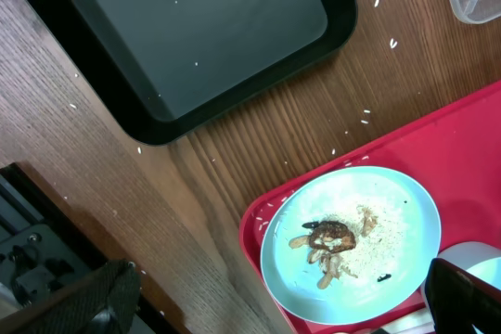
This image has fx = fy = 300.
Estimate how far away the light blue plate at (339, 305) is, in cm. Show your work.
True size ≈ 18.2 cm
Edge pixels: (263, 245), (438, 245)
Apparent size = 438 − 263 = 175 px
Depth = focal length × true size ÷ apparent size = 300 × 18.2 ÷ 175 = 31.2 cm
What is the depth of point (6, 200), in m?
0.25
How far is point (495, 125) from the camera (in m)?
0.30
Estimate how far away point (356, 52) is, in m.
0.26
